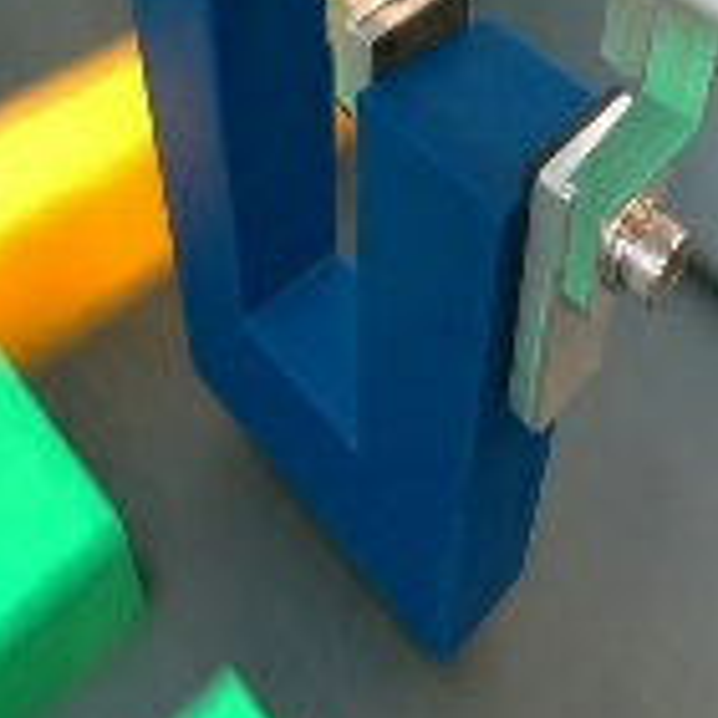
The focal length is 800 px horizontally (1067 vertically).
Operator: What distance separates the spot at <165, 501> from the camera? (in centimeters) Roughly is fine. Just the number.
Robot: 23
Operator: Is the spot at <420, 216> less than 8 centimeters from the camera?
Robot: No
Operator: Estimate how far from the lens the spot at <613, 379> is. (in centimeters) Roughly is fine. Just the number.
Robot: 26
